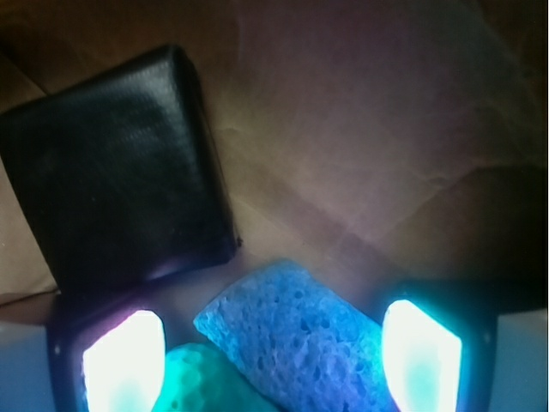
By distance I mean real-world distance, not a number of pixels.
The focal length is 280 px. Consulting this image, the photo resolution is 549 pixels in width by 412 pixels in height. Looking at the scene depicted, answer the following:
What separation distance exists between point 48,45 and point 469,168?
0.123 m

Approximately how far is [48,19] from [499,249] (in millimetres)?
143

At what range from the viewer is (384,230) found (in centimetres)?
7.3

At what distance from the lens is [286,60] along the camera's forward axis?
0.066 meters

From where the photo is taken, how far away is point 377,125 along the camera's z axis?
68 mm

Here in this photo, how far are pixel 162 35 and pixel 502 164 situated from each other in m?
0.092

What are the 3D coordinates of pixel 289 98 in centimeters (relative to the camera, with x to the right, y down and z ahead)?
(0.7, -2.7, 6.9)

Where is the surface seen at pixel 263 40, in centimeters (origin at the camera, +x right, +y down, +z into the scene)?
(0.1, -4.0, 6.6)

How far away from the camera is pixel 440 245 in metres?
0.072

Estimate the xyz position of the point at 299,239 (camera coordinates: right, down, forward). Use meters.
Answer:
(0.011, 0.008, 0.078)

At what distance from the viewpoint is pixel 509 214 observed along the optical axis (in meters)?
0.067

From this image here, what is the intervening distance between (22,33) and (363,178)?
0.368 ft

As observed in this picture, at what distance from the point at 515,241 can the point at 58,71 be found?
137mm

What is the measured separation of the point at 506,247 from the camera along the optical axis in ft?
0.226

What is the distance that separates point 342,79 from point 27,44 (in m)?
0.096

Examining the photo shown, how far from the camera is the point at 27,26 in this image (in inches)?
3.05

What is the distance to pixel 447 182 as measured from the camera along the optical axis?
0.069 m

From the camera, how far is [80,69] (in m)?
0.077
